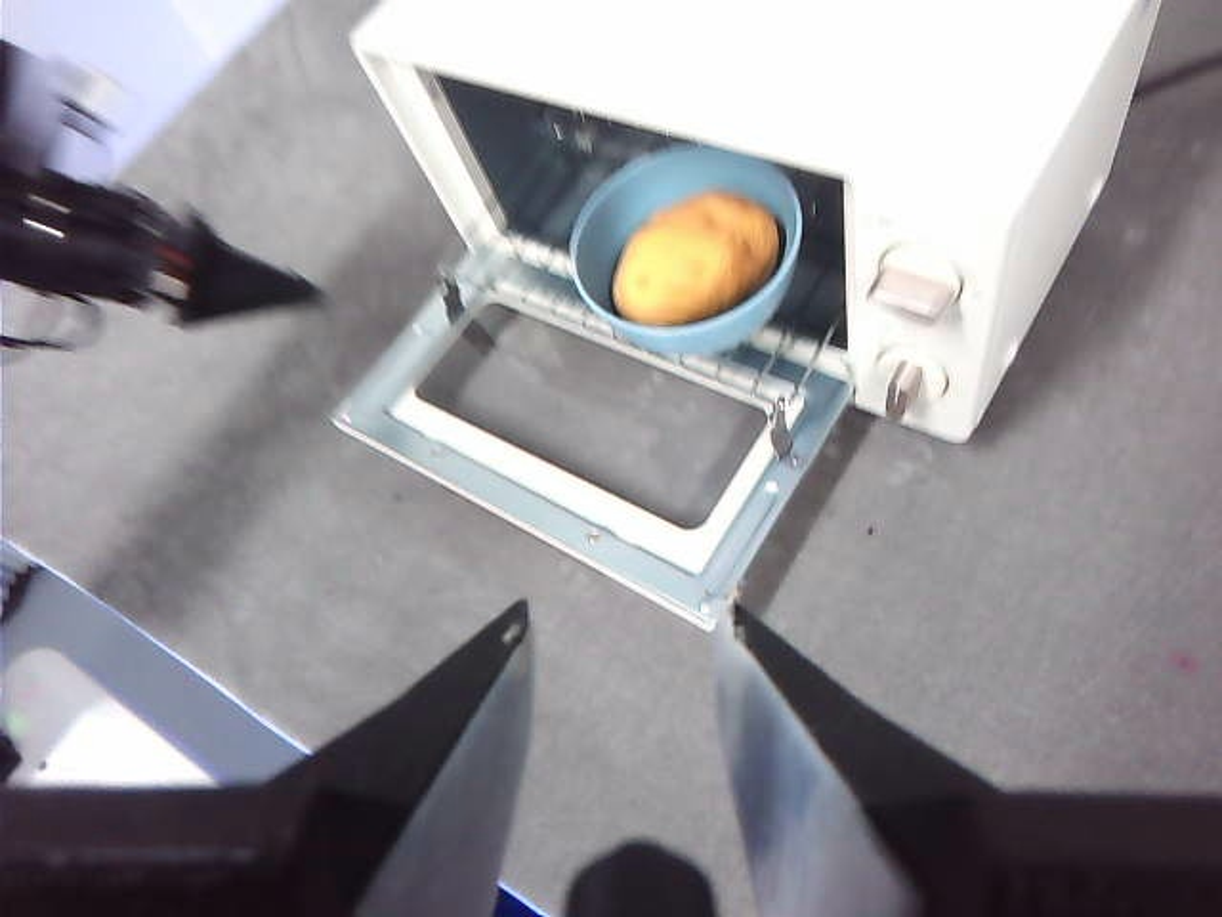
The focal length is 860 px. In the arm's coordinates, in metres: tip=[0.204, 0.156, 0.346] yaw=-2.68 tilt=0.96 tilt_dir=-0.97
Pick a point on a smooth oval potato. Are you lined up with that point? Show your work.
Smooth oval potato: pixel (699, 256)
Where the gripper would land if lowered straight down: (750, 892)
Error right in the picture ≈ 0.001 m
Error up in the picture ≈ 0.270 m
Picture right, in the arm's axes = (cos(yaw), sin(yaw)) = (cos(-2.68), sin(-2.68)) = (-0.895, -0.445)
Picture up, in the arm's axes = (-sin(yaw), cos(yaw)) = (0.445, -0.895)
Move = error right × picture right + error up × picture up = 0.001 × (-0.895, -0.445) + 0.270 × (0.445, -0.895) = (0.119, -0.242) m
Goal = tip + move = (0.204, 0.156) + (0.119, -0.242) = (0.323, -0.086) m
Distance to move = √(0.119² + (-0.242)²) = 0.270 m
Lined up (within 0.02 m)? 0.270 ≥ 0.02, so no
